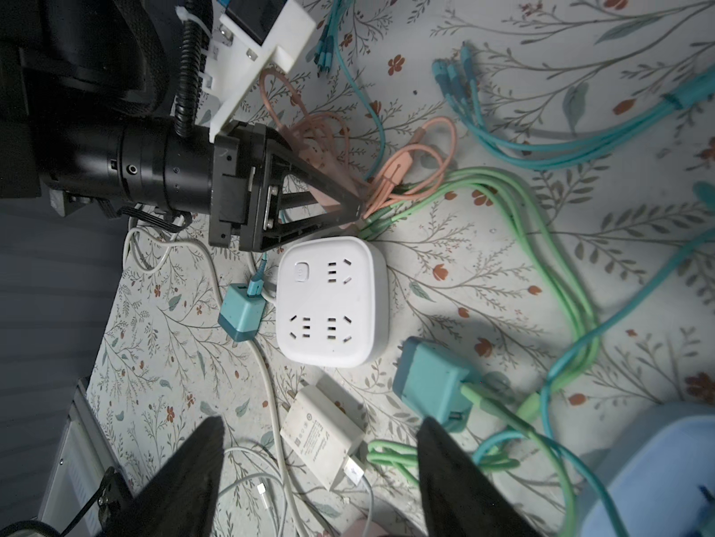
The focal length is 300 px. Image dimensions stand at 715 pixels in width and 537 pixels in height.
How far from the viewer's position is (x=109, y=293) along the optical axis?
50.9 cm

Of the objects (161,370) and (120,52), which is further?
(161,370)

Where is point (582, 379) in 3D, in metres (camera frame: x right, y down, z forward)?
(0.128, 0.060, 0.194)

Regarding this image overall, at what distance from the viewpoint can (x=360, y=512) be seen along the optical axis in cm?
24.2

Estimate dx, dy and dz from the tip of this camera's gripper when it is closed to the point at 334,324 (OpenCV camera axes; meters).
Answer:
(-0.007, -0.007, 0.144)

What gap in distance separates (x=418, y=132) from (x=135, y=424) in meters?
0.510

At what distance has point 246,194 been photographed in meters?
0.172

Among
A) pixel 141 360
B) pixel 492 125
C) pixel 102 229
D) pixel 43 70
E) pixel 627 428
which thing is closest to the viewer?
pixel 43 70

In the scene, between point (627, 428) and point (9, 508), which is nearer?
point (627, 428)

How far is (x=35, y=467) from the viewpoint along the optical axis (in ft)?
1.633

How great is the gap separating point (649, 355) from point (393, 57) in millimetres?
272

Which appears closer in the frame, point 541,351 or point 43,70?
point 43,70

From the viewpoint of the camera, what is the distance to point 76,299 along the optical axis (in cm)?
47.0

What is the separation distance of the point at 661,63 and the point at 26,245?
707 mm

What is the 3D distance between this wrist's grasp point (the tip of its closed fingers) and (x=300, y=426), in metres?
0.173

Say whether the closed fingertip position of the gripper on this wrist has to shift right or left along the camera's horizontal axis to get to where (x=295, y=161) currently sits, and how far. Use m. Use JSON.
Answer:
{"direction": "left", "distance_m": 0.026}

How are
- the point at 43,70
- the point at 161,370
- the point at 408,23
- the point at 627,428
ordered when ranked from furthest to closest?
the point at 161,370 > the point at 408,23 > the point at 627,428 > the point at 43,70

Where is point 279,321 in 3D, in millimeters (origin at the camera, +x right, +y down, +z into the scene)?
(-72, 44, 264)

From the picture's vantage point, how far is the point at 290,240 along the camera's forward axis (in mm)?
203

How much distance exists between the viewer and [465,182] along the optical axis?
23.3 centimetres

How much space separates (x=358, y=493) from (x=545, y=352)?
0.171 metres

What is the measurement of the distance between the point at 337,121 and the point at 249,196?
0.525ft

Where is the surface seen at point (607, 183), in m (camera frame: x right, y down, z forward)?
(0.147, -0.048, 0.199)

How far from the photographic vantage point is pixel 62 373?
489mm

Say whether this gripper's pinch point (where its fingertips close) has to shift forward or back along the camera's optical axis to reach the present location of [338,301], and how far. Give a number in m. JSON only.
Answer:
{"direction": "forward", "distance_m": 0.144}

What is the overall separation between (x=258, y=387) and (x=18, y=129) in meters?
0.261

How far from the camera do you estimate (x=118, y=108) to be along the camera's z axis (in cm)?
16.5
